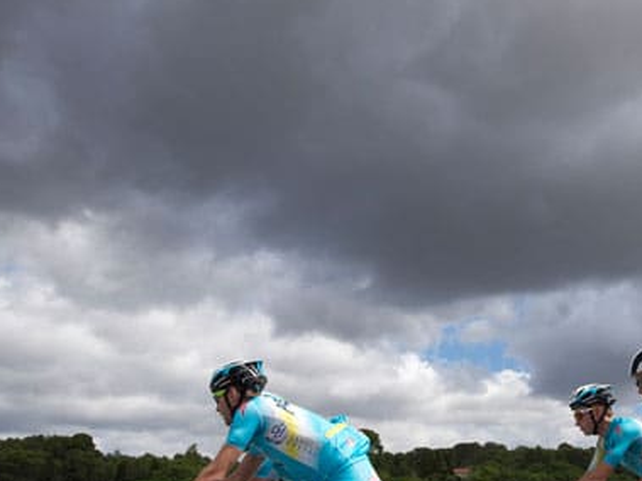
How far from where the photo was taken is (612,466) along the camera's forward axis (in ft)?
22.2

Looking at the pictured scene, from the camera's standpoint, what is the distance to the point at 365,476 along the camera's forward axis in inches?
208

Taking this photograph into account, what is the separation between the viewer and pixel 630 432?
273 inches

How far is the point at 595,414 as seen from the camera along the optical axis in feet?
23.6

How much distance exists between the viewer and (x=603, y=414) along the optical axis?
284 inches

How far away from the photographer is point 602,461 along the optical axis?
678cm

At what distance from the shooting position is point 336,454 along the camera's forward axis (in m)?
5.31

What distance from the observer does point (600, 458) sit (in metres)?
6.84
